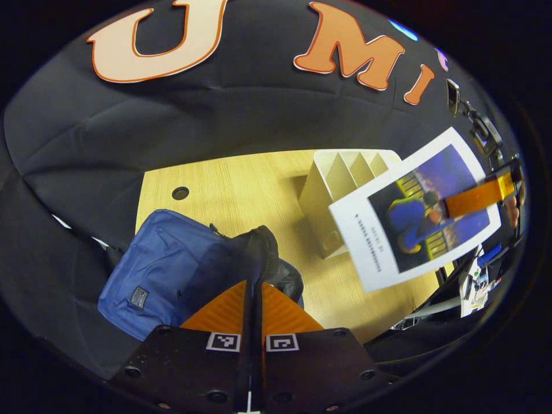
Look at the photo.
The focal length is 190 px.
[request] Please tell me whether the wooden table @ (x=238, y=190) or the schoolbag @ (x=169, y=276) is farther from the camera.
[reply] The wooden table, by depth.
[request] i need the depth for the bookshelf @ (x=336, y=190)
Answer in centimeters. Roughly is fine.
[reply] Depth: 50 centimeters.
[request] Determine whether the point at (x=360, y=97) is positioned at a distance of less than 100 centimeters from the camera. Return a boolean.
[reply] True
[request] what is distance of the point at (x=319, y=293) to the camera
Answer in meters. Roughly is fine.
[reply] About 0.41 meters.
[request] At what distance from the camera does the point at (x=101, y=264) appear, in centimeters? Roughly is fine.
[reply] Estimated at 47 centimeters.
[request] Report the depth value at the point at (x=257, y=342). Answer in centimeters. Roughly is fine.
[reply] It's roughly 7 centimeters from the lens.
